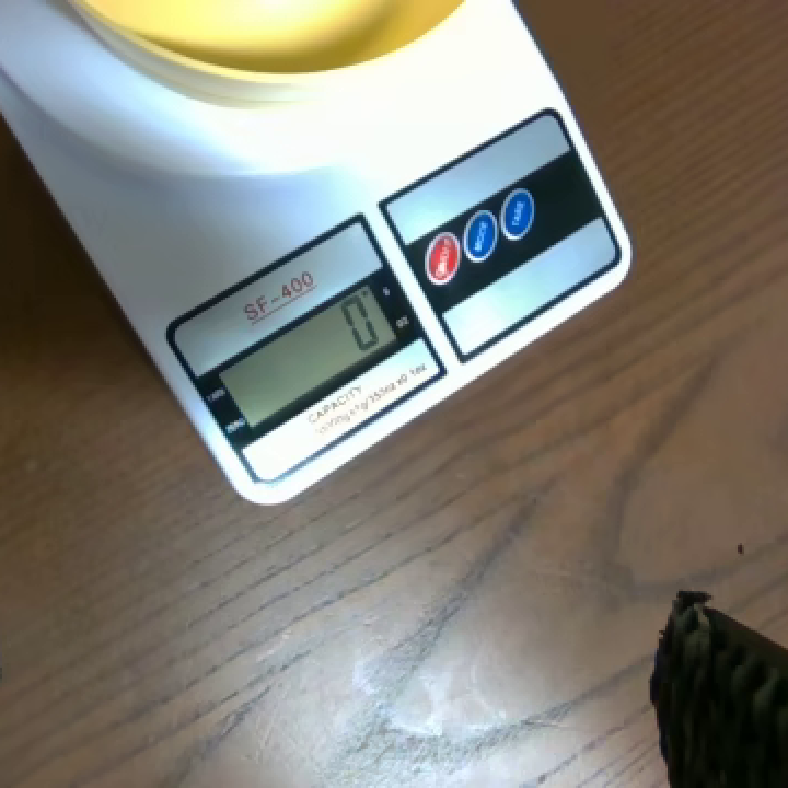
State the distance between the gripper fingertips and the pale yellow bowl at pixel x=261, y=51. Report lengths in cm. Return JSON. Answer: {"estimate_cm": 15.3}
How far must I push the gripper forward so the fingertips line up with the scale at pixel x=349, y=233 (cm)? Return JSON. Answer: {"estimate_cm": 13.8}
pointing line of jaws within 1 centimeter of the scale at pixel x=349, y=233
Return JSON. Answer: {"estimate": false}
